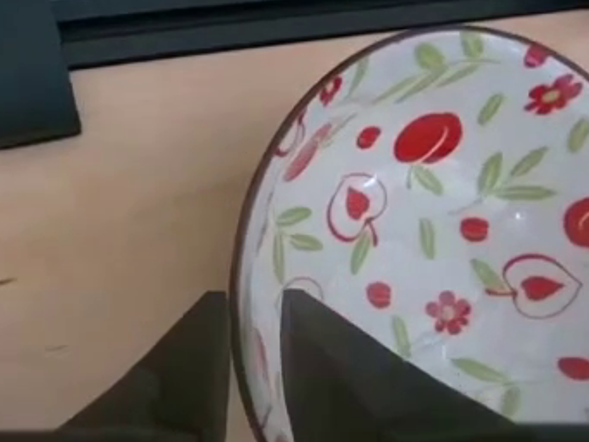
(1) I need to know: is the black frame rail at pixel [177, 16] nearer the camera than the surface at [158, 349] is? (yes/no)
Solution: no
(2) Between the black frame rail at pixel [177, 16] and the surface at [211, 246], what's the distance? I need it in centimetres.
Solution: about 6.8 centimetres
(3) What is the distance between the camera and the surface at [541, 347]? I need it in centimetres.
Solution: about 14.6 centimetres
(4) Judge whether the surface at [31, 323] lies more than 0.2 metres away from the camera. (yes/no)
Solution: no
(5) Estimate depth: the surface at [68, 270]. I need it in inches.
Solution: about 5.6 inches
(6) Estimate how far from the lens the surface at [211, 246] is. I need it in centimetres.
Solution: about 15.9 centimetres
